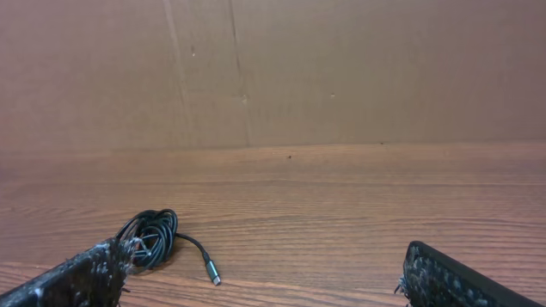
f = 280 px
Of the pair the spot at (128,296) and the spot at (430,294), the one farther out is the spot at (128,296).
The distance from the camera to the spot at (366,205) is 41.6 cm.
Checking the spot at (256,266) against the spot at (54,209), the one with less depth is the spot at (256,266).
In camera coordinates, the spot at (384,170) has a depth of 49.9 cm.
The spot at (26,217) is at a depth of 47.9 cm.
